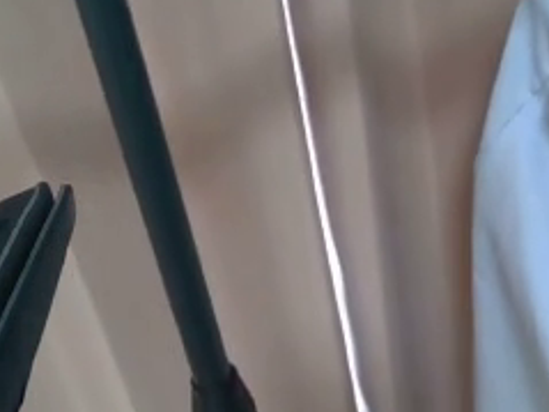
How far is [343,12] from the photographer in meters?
0.49

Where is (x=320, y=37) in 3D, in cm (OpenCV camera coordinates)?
(3.1, -11.1, 49.7)

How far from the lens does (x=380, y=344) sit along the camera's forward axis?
0.66 m

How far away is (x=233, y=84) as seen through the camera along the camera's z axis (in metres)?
0.51

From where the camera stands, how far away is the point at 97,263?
22.52 inches

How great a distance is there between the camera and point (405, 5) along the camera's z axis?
49.7 cm

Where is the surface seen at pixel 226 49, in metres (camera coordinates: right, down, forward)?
(-0.031, -0.102, 0.493)

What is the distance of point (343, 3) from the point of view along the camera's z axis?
488 mm

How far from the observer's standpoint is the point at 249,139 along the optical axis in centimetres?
52.9

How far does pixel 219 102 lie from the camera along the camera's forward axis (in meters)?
0.51

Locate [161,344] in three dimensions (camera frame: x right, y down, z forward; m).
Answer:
(-0.095, 0.117, 0.626)

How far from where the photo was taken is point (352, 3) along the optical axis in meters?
0.49
